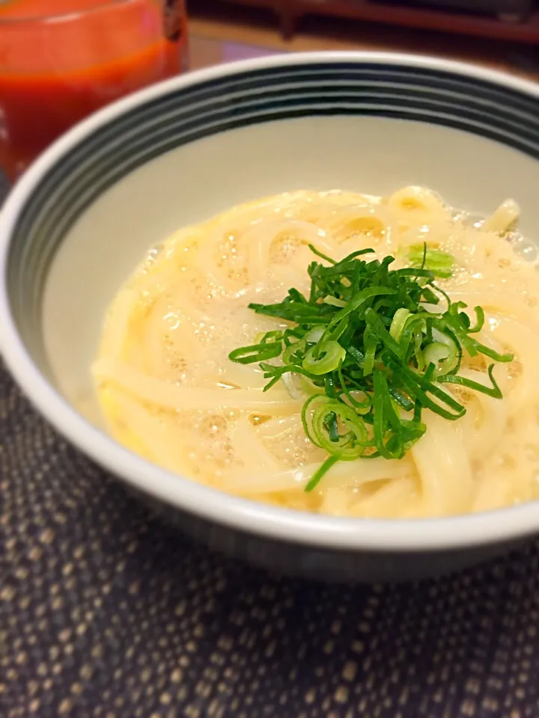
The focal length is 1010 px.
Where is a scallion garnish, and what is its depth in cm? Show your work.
Position in the image: (373, 352)
Endpoints: (265, 388), (480, 307)
Apparent size = sqrt((480 - 265)**2 + (388 - 307)**2) = 230 px
True size ~ 5.5 cm
Depth = focal length * true size / apparent size = 1010 * 5.5 / 230 = 24.2 cm
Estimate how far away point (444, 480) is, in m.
0.228
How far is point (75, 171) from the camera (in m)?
0.261
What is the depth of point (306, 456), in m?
0.244
